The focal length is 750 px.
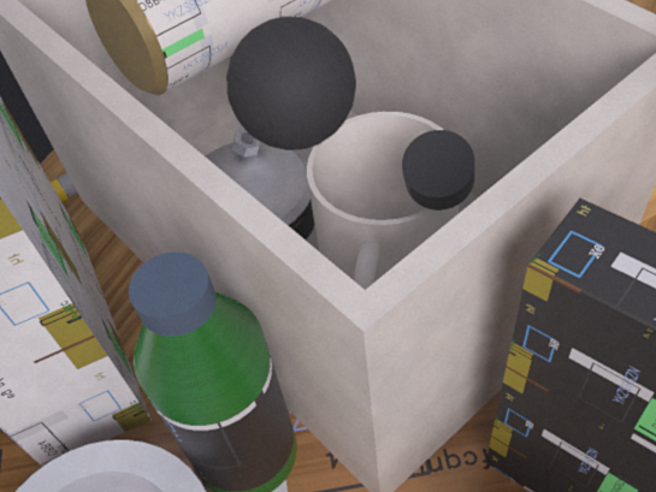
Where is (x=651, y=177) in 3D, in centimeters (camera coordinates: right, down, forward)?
(16.1, -3.4, 37.5)

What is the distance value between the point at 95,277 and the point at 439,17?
0.862 feet

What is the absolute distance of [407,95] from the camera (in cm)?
49.1

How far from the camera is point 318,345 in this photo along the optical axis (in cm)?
29.6

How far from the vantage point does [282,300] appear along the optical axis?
29.7 cm

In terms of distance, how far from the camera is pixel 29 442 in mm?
383

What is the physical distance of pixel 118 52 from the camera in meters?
0.39

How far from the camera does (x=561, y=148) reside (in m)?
0.29

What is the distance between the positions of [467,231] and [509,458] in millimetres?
152

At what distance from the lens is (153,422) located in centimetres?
41.9

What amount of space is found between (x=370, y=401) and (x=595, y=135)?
13.4 centimetres

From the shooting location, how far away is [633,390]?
258mm

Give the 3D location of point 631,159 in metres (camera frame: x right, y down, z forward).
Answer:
(0.135, -0.038, 0.336)

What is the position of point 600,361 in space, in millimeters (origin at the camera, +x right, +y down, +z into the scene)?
(95, 40, 260)

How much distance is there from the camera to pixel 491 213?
271 millimetres
